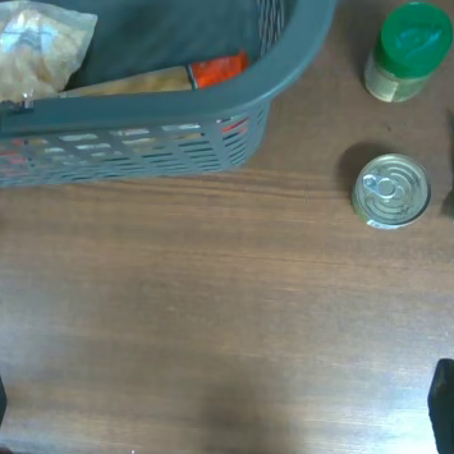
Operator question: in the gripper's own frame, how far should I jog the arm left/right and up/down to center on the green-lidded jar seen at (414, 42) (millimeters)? right 183 millimeters / up 70 millimeters
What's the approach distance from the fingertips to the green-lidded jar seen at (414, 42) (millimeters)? approximately 357 millimeters
